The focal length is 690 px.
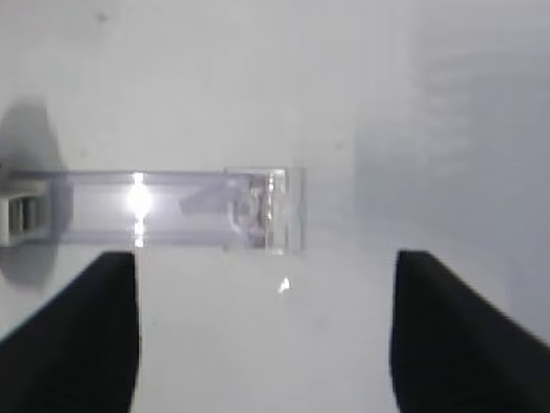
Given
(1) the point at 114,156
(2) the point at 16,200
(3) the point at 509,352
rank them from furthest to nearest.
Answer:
(1) the point at 114,156 > (2) the point at 16,200 > (3) the point at 509,352

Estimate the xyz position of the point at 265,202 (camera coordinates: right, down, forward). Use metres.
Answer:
(-0.004, -0.002, 0.324)

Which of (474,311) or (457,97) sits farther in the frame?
(457,97)

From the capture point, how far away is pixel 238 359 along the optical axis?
0.334 m

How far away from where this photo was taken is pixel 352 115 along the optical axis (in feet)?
1.037

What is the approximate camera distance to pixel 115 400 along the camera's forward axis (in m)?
0.109

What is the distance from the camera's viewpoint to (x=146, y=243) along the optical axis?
0.329 metres

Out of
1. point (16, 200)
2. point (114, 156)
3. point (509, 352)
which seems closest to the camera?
point (509, 352)

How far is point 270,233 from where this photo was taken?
325 mm

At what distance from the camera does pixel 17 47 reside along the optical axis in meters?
0.322

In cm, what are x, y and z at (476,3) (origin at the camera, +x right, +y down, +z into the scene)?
(9.1, -9.1, 30.7)

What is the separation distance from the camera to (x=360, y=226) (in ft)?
1.057

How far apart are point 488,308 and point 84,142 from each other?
0.859ft

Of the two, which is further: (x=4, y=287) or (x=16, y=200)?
(x=4, y=287)

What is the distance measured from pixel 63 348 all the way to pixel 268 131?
0.240 metres

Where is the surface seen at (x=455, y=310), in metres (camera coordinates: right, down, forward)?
(0.025, 0.014, 0.097)

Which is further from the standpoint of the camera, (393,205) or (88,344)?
(393,205)

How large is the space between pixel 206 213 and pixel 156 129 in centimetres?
4.6

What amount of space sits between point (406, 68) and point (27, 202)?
18.0cm

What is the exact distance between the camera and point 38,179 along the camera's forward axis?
32.8 centimetres

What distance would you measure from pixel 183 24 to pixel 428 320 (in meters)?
0.246

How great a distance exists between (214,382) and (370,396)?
0.073 m

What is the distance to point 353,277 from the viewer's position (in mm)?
326
